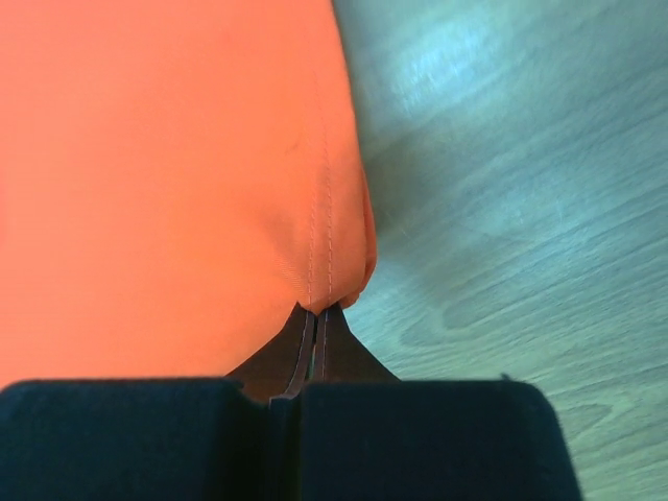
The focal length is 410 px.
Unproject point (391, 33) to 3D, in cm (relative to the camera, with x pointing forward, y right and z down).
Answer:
(17.1, 2.3, -9.2)

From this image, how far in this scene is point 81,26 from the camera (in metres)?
0.189

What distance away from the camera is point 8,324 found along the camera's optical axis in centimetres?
26.2

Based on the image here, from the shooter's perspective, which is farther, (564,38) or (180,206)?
(180,206)

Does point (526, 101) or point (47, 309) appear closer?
point (526, 101)

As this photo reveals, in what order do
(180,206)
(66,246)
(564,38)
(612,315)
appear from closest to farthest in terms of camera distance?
1. (564,38)
2. (612,315)
3. (180,206)
4. (66,246)

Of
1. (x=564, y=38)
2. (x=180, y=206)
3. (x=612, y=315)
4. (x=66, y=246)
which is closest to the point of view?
(x=564, y=38)

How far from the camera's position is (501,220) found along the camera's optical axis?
184 mm

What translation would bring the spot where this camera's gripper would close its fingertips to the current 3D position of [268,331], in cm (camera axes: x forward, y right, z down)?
(7.4, -3.1, 2.3)

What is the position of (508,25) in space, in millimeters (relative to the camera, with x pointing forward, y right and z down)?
(162, 69, -91)

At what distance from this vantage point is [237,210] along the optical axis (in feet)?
0.675

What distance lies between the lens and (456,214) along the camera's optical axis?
18.7cm

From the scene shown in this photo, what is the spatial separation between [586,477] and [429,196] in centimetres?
17.0

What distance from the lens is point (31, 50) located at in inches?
7.77

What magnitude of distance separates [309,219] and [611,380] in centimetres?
16.4

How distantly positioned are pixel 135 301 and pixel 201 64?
0.137 meters

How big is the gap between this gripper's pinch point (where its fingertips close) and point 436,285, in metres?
0.074

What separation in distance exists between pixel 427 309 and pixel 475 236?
1.70 inches

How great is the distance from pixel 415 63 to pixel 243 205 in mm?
103

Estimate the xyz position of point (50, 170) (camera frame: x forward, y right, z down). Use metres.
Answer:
(0.218, -0.154, -0.044)

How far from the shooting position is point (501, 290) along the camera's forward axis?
0.193 m

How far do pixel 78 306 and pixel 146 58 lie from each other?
15.2 cm

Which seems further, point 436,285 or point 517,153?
point 436,285

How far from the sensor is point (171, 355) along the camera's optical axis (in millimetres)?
244

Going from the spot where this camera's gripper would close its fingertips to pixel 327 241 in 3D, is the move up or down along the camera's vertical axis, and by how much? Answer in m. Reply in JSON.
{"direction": "up", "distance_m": 0.025}

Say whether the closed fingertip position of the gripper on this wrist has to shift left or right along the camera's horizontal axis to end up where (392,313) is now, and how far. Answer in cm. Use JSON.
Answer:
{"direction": "right", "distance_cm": 3.4}

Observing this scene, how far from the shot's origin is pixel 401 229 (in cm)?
19.5
